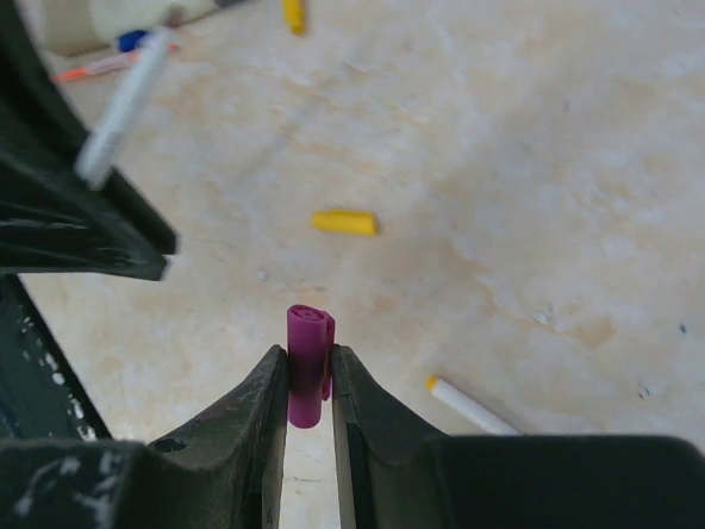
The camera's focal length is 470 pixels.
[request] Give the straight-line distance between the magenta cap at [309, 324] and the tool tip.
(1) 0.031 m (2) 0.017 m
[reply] 2
